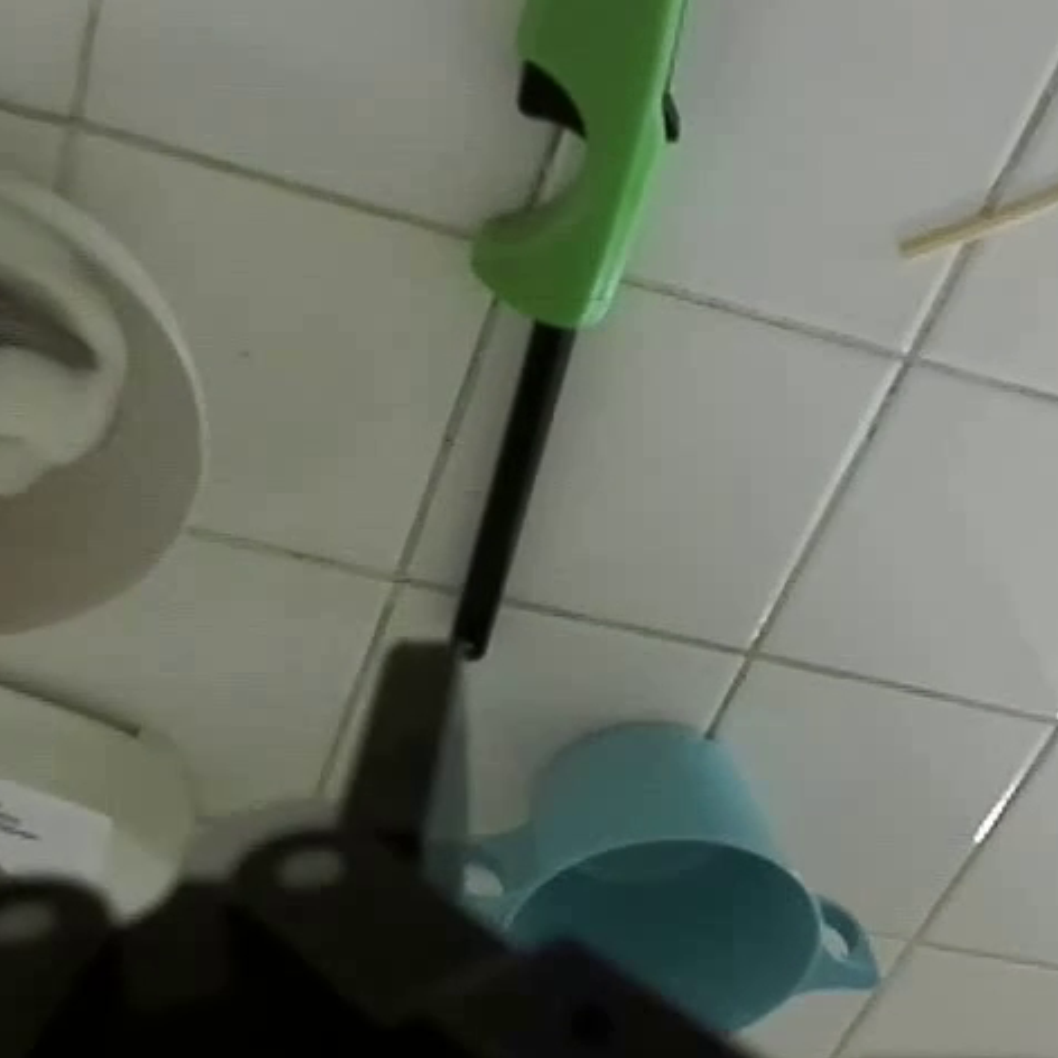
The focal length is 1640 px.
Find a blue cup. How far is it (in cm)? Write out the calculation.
Position in the image: (704, 929)
Edges: (543, 776), (777, 1005)
Apparent size = sqrt((777 - 543)^2 + (1005 - 776)^2) = 327 px
Actual size: about 10.1 cm
Depth = focal length * actual size / apparent size = 1640 * 10.1 / 327 = 50.7 cm
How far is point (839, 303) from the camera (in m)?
0.438
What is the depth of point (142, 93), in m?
0.388
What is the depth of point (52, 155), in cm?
39.6
